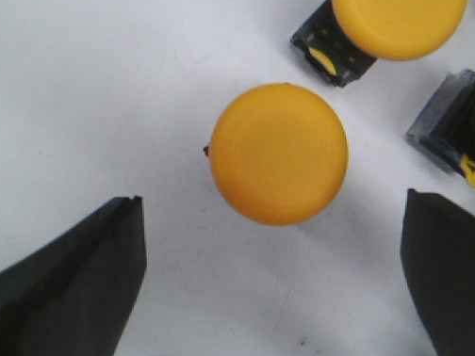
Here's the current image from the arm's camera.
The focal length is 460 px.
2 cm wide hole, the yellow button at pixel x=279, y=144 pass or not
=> No
